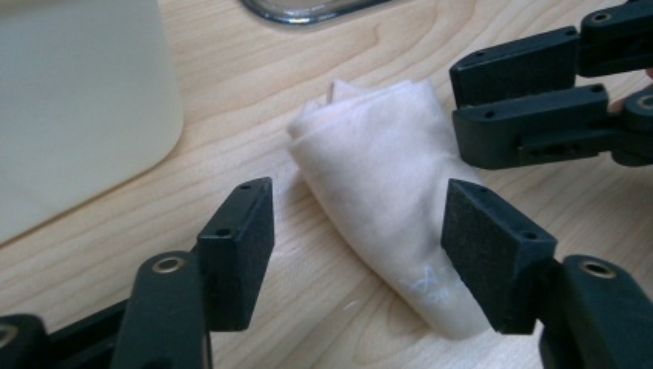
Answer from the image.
Q1. Along the viewing direction, how far away is the point at [569, 109]? (in centimeters)
A1. Looks like 9.2 centimeters.

Q2. What is the distance between the point at [62, 126] and the point at [530, 169], measured point to point? (in centimeters)
A2. Looks like 18.3 centimeters.

Q3. how far apart the point at [224, 274] and the point at [545, 76]
(in centimeters)
A3. The distance is about 12.4 centimeters.

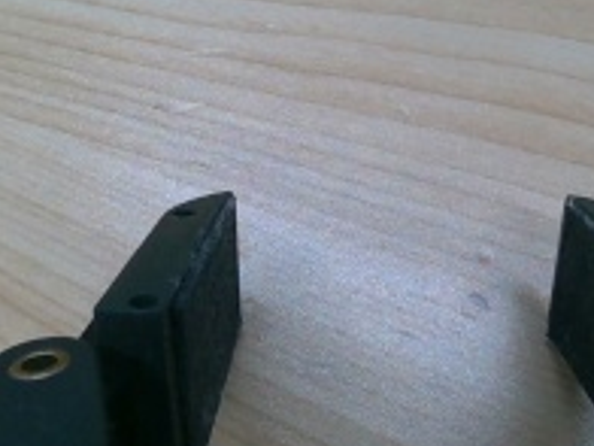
Q4. Along the viewing direction, how far away is the point at [362, 274]? (in centimeters)
A4. Looks like 11.1 centimeters.

Q5. What is the distance between the point at [86, 125] and the point at [468, 256], measured point to point? (in centimeters)
A5. Looks like 7.7 centimeters.

Q6. how far apart the point at [122, 426] and the point at [171, 4]
(in centimeters)
A6. The distance is about 10.6 centimeters.

